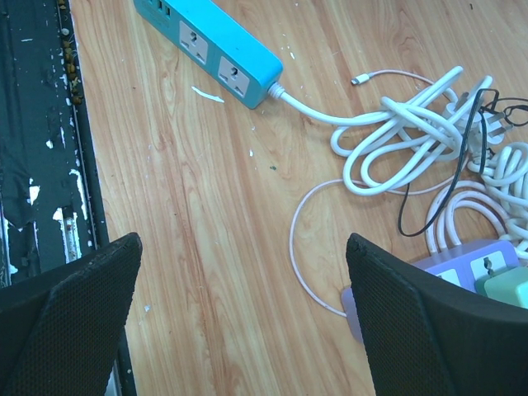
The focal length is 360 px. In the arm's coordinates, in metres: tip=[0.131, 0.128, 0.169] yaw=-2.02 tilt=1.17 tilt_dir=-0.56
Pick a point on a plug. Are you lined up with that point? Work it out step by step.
Plug: pixel (518, 288)
Going straight down, the gripper lands at: (203, 272)
Error right in the image ≈ 0.225 m
Error up in the image ≈ -0.015 m
Image right, in the arm's axes = (cos(yaw), sin(yaw)) = (cos(-2.02), sin(-2.02)) = (-0.434, -0.901)
Image up, in the arm's axes = (-sin(yaw), cos(yaw)) = (0.901, -0.434)
Move = error right × image right + error up × image up = 0.225 × (-0.434, -0.901) + (-0.015) × (0.901, -0.434) = (-0.111, -0.196) m
New position = tip + move = (0.131, 0.128) + (-0.111, -0.196) = (0.020, -0.068) m
Length of the move = √((-0.111)² + (-0.196)²) = 0.225 m
Lined up (within 0.02 m)? 0.225 ≥ 0.02, so no
